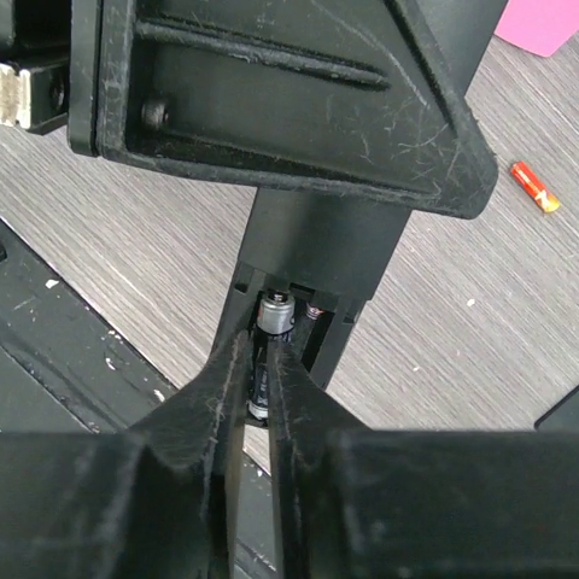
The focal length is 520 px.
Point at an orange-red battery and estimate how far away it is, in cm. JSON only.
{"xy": [524, 174], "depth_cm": 36.4}
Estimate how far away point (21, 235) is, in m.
0.350
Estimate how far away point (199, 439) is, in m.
0.077
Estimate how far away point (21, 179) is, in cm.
34.8
